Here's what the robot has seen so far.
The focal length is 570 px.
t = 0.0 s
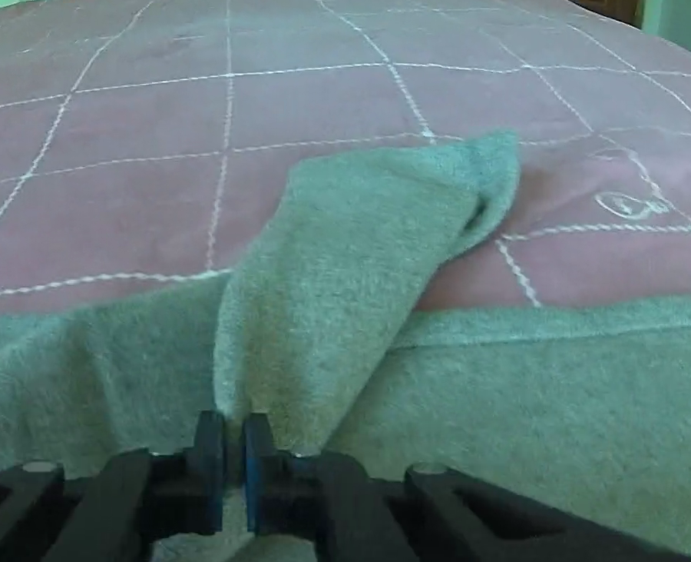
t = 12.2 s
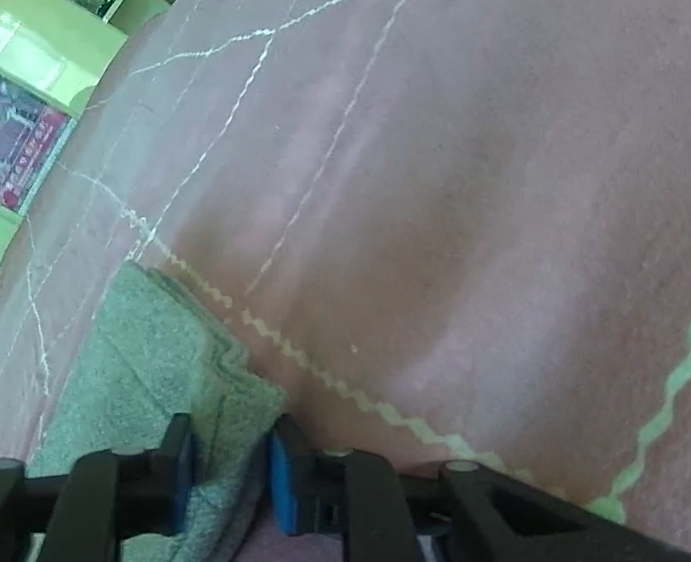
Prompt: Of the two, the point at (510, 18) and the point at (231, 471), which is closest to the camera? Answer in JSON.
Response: {"result": "point at (231, 471)"}

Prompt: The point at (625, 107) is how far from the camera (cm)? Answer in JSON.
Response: {"result_cm": 11.3}

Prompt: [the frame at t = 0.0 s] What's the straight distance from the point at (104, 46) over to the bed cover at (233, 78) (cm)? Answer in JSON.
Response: {"result_cm": 23.9}

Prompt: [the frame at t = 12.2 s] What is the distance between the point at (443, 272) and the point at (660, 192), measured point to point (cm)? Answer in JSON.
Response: {"result_cm": 5.6}

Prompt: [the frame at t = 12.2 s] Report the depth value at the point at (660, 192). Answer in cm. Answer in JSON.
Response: {"result_cm": 10.1}

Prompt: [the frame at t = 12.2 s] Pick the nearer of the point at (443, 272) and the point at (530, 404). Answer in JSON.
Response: {"result": "point at (530, 404)"}

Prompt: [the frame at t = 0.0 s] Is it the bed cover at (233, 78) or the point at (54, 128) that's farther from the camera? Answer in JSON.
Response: {"result": "bed cover at (233, 78)"}

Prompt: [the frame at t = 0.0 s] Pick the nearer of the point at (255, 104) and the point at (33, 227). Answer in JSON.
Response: {"result": "point at (33, 227)"}

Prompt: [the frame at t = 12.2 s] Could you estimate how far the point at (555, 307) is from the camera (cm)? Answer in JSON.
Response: {"result_cm": 11.1}

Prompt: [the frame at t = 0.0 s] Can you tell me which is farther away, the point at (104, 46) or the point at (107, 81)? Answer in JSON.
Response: {"result": "point at (104, 46)"}

